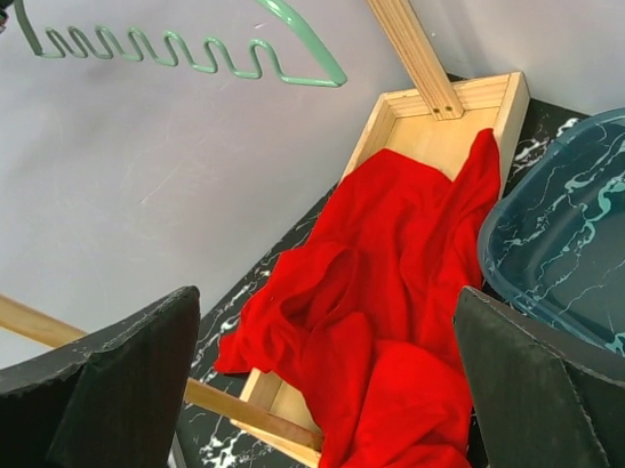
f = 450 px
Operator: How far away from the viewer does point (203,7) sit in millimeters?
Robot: 593
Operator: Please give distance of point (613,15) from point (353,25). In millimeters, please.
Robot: 373
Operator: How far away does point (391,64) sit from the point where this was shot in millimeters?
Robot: 759
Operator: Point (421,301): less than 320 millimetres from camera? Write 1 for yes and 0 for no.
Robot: 0
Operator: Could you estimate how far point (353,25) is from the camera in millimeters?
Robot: 699
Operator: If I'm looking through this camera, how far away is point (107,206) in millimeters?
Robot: 659
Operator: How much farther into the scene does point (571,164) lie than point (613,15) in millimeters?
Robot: 105
